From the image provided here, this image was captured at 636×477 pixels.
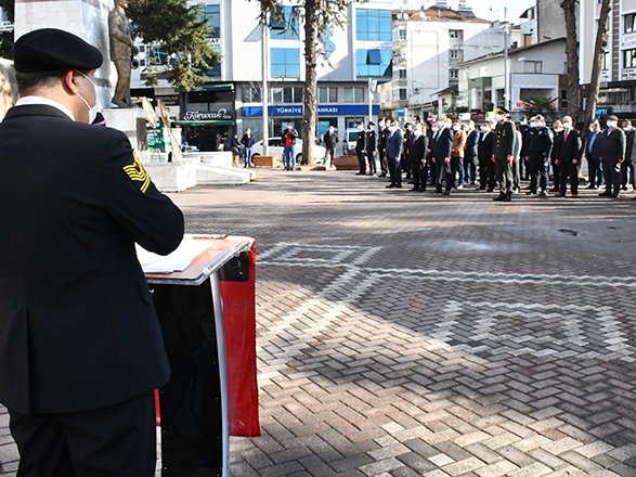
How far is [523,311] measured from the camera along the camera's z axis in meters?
7.15

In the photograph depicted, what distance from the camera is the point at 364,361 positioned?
568 centimetres

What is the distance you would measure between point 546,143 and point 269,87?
5097 cm

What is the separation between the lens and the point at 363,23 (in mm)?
69727

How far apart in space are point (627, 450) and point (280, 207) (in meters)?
13.2

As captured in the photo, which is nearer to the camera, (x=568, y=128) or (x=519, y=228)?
(x=519, y=228)

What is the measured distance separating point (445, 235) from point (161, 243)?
10021 millimetres

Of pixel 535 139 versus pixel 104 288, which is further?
pixel 535 139

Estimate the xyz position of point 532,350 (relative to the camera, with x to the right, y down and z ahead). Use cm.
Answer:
(167, 87, 589)

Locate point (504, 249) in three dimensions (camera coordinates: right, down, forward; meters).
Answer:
(2.66, 0.16, 10.81)

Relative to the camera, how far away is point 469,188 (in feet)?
74.2

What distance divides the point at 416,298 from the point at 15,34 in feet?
47.6

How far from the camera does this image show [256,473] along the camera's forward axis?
3.85m

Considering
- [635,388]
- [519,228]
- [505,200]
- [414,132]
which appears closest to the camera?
[635,388]

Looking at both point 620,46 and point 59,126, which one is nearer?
point 59,126

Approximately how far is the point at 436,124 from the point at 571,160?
5.03 metres

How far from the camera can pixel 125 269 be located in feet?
7.96

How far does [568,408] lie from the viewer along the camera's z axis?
4.67 meters

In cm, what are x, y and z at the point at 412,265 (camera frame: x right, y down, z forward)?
(119, 33, 959)

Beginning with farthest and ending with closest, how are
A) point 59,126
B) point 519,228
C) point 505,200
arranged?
point 505,200 > point 519,228 > point 59,126

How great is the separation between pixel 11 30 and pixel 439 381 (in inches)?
1578

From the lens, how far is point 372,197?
758 inches

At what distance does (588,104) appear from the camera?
2360 centimetres
